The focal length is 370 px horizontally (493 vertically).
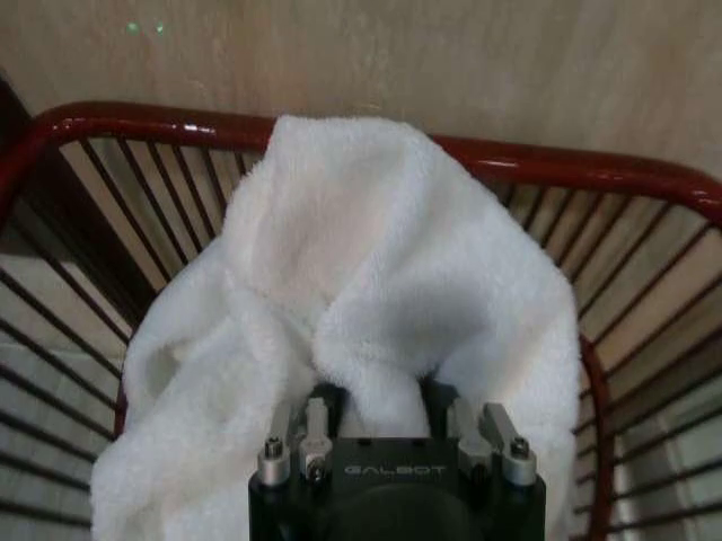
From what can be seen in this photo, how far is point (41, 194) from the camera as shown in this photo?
22.9cm

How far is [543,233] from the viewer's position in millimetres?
246

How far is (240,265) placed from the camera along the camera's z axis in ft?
0.62

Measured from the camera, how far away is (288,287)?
0.624ft

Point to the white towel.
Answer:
(373, 306)

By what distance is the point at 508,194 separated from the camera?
227 millimetres
